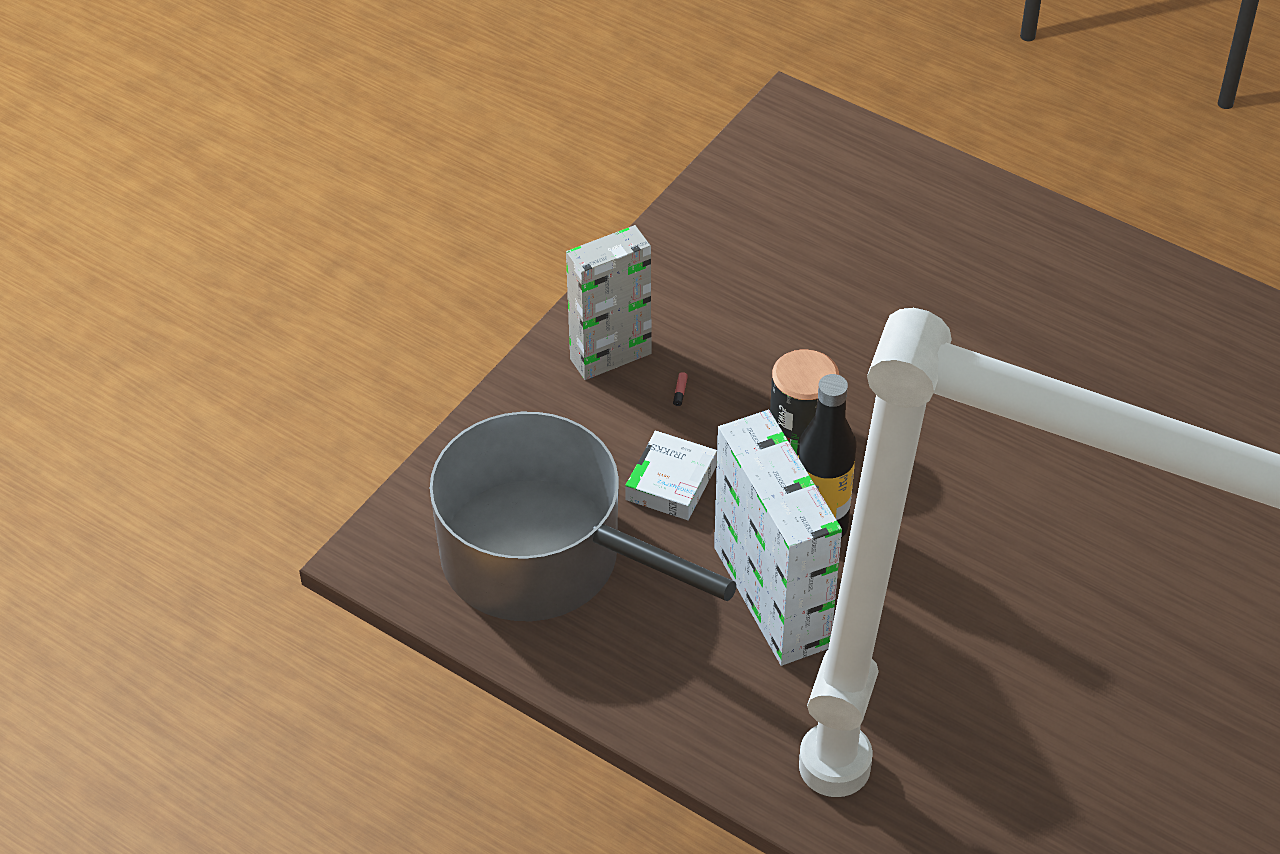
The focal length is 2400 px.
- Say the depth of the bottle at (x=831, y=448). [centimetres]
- 251 centimeters.
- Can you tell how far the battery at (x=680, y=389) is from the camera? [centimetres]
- 276 centimeters.
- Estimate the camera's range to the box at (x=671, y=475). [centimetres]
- 266 centimeters.
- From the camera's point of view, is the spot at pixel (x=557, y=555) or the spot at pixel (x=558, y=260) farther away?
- The spot at pixel (x=558, y=260).
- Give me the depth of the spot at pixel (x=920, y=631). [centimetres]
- 255 centimeters.
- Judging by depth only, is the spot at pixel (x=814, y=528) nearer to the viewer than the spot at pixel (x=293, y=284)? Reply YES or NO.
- YES.
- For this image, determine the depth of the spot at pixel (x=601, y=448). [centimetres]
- 258 centimeters.
